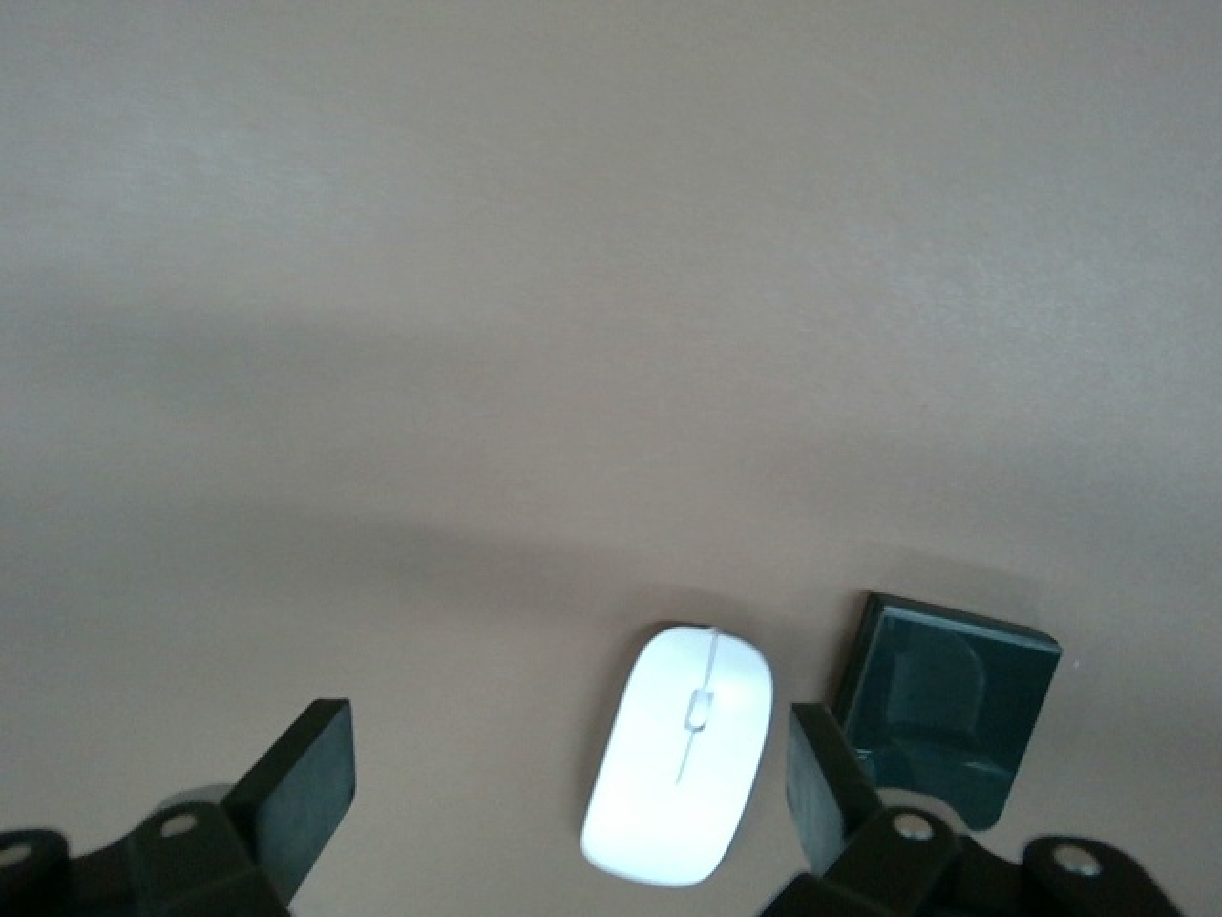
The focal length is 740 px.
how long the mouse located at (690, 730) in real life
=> about 10.8 cm
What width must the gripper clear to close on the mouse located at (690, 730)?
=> about 5.7 cm
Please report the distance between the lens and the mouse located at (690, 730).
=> about 27.8 cm
